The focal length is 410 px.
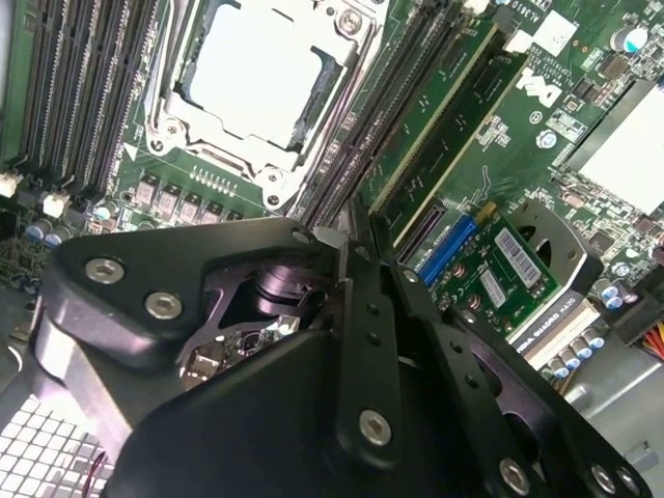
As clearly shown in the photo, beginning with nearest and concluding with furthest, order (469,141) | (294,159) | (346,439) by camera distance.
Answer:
(346,439) < (469,141) < (294,159)

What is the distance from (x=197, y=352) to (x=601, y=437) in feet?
0.632

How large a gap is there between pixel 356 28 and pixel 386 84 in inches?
0.95

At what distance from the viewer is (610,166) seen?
173 millimetres

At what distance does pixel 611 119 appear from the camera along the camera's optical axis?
0.168 meters

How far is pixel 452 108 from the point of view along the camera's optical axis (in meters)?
0.167

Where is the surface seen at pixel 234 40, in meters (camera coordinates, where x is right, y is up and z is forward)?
(-0.036, 0.077, 0.153)

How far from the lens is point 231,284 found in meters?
0.102

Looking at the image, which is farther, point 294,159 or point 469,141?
point 294,159

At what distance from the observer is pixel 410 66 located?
0.531 feet

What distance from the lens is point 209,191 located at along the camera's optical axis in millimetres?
192

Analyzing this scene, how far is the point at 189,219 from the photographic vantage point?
199mm

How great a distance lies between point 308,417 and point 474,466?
1.11 inches

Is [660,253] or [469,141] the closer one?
[469,141]

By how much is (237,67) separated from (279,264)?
0.090 m

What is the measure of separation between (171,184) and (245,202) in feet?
0.114

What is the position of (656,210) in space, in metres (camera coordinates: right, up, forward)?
(0.156, 0.017, 0.195)

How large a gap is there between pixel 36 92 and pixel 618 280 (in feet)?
0.949

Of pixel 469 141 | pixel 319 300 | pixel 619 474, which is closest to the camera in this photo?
pixel 619 474

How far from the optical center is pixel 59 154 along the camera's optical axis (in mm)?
179

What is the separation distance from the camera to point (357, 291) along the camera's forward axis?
0.101 meters

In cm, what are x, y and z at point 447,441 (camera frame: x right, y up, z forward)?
(2.2, -3.6, 7.6)

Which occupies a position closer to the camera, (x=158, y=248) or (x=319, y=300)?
(x=158, y=248)
